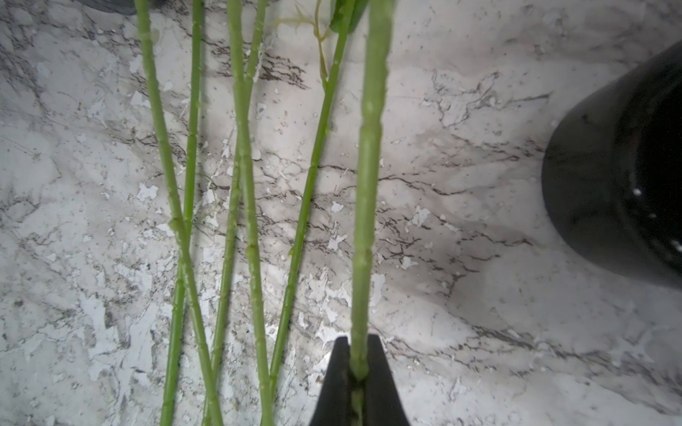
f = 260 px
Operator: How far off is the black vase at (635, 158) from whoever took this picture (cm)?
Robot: About 8.1 centimeters.
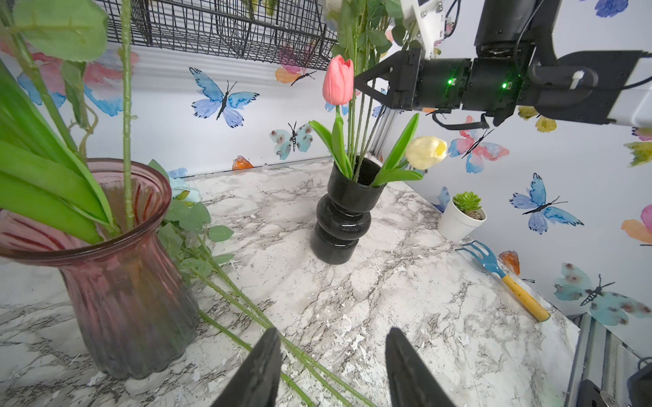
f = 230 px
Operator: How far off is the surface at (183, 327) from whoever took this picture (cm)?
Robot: About 25.7 centimeters.
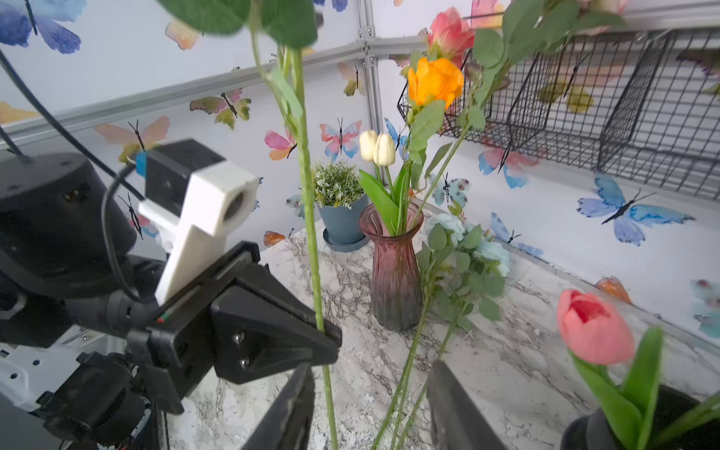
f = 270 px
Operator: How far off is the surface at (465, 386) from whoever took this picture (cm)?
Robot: About 40.9 centimeters.
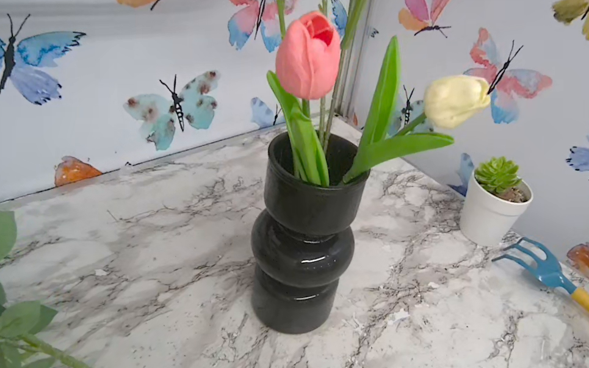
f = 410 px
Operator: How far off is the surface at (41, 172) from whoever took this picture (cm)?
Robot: About 57.2 centimeters.
